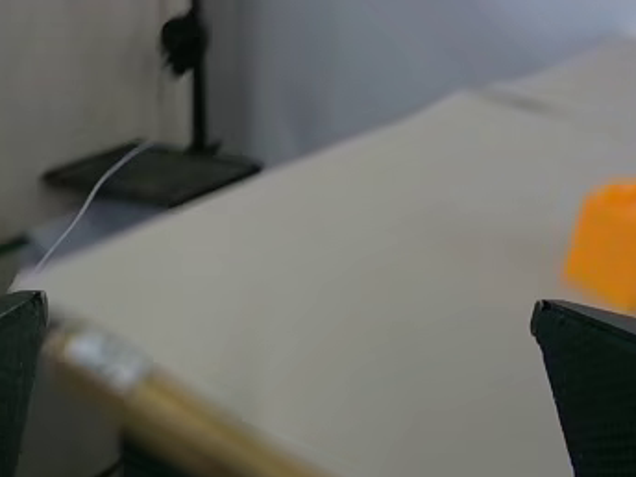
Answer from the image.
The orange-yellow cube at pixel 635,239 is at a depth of 28.5 cm.
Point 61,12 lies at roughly 80.1 cm from the camera.
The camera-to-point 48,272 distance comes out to 29.2 cm.
